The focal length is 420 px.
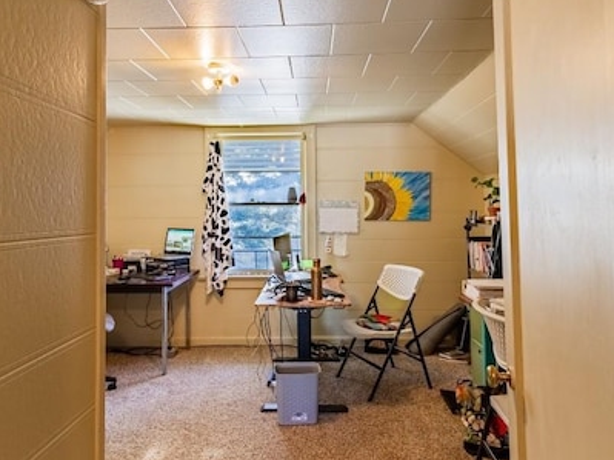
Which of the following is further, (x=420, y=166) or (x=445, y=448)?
(x=420, y=166)

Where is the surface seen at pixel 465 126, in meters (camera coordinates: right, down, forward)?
(1.28, -0.85, 3.46)

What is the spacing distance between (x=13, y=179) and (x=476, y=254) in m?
3.38

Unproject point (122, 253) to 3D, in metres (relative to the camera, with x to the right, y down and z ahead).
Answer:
(-1.89, 0.23, 4.28)

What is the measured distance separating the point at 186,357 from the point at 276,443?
1.76 metres

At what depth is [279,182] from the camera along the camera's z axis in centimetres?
437

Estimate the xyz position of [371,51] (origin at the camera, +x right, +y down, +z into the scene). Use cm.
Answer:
(36, -100, 233)

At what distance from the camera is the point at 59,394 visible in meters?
1.02

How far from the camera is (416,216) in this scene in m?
4.29

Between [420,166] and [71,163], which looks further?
[420,166]

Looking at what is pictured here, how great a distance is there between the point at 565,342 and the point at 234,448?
85.6 inches

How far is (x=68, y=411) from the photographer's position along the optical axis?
1.06 m

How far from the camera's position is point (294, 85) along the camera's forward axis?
9.64 feet

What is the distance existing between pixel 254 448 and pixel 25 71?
2.26m

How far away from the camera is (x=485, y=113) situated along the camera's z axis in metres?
3.01

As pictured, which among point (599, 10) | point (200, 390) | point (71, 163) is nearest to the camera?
point (599, 10)

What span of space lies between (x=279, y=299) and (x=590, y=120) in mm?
2480

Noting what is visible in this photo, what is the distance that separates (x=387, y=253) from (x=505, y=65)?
3.39m

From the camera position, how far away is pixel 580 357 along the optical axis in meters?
0.69

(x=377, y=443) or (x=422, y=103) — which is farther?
(x=422, y=103)

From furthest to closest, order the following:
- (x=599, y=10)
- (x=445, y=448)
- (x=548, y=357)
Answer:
1. (x=445, y=448)
2. (x=548, y=357)
3. (x=599, y=10)

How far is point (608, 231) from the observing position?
578 mm

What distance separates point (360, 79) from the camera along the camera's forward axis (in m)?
2.85
